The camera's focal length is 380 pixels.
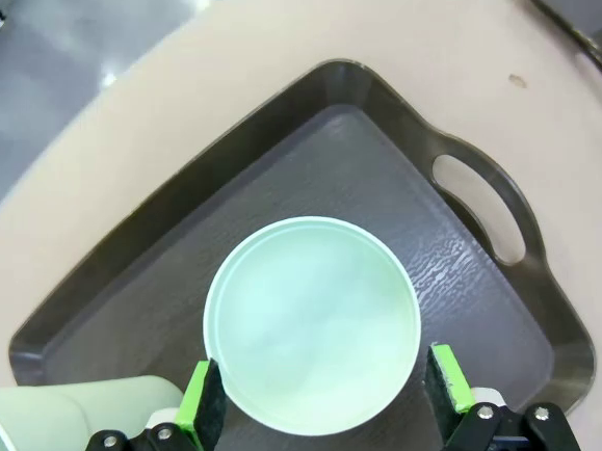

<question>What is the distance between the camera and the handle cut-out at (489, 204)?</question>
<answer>23.4 centimetres.</answer>
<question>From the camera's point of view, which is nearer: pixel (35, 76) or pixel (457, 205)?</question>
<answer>Pixel (457, 205).</answer>
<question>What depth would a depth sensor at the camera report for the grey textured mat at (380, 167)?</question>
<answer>24.9 centimetres.</answer>
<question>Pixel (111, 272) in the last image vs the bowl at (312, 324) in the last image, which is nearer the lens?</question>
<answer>The bowl at (312, 324) in the last image.</answer>
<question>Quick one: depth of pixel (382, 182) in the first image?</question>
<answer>24.6 centimetres.</answer>
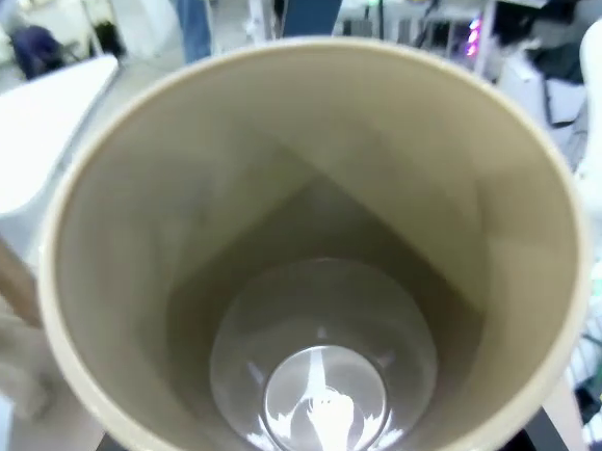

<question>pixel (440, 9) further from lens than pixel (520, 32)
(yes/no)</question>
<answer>No.</answer>
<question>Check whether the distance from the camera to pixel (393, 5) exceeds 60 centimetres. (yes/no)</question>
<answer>Yes.</answer>
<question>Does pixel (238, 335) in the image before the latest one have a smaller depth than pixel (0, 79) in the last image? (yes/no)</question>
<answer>Yes.</answer>
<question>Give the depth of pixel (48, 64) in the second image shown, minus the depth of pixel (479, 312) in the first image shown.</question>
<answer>238.7 centimetres.</answer>
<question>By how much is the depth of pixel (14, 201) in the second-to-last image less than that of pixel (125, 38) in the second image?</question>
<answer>276.7 centimetres.</answer>
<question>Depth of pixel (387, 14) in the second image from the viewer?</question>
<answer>150.7 centimetres.</answer>
